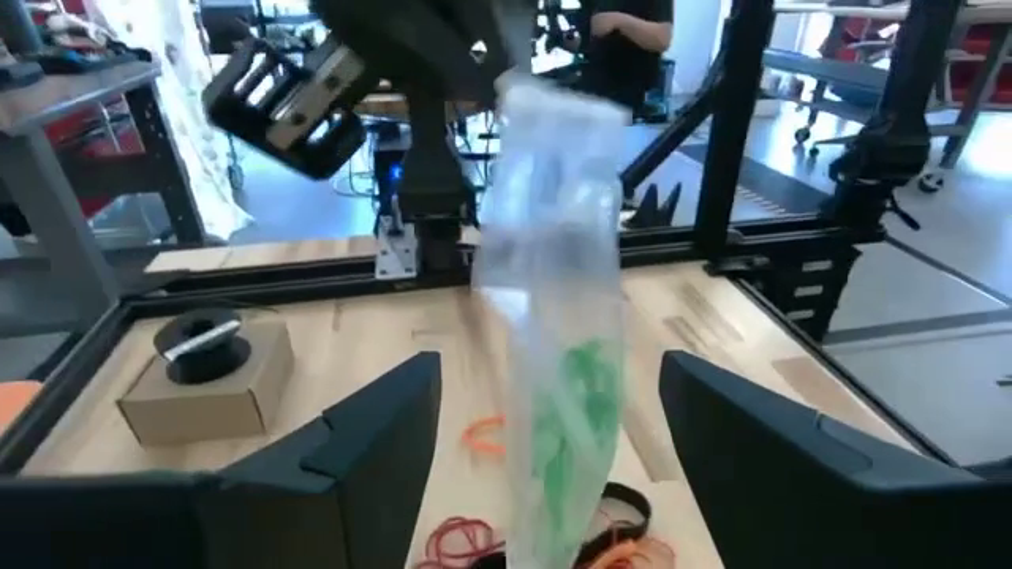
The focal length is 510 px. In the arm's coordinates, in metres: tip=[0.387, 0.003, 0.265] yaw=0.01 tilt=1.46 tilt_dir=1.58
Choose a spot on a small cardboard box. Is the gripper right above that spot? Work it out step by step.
Small cardboard box: at (177, 413)
Spot straight below the gripper: below the image
Gap right in the image: about -0.294 m
Gap up in the image: about 0.239 m
Image right, in the arm's axes = (cos(yaw), sin(yaw)) = (cos(0.01), sin(0.01)) = (1.000, 0.010)
Image up, in the arm's axes = (-sin(yaw), cos(yaw)) = (-0.010, 1.000)
Move = gap right * image right + gap up * image up = -0.294 * (1.000, 0.010) + 0.239 * (-0.010, 1.000) = (-0.296, 0.236) m
Goal = tip + move = (0.387, 0.003) + (-0.296, 0.236) = (0.091, 0.239) m
Distance to move = sqrt((-0.296)^2 + 0.236^2) = 0.379 m
Lined up (within 0.02 m)? 0.379 >= 0.02, so no
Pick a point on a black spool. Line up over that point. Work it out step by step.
Black spool: at (219, 356)
Spot straight below the gripper: below the image
Gap right in the image: about -0.264 m
Gap up in the image: about 0.271 m
Image right, in the arm's axes = (cos(yaw), sin(yaw)) = (cos(0.01), sin(0.01)) = (1.000, 0.010)
Image up, in the arm's axes = (-sin(yaw), cos(yaw)) = (-0.010, 1.000)
Move = gap right * image right + gap up * image up = -0.264 * (1.000, 0.010) + 0.271 * (-0.010, 1.000) = (-0.267, 0.268) m
Goal = tip + move = (0.387, 0.003) + (-0.267, 0.268) = (0.120, 0.271) m
Distance to move = sqrt((-0.267)^2 + 0.268^2) = 0.378 m
Lined up before moving (within 0.02 m)? 0.378 >= 0.02, so no
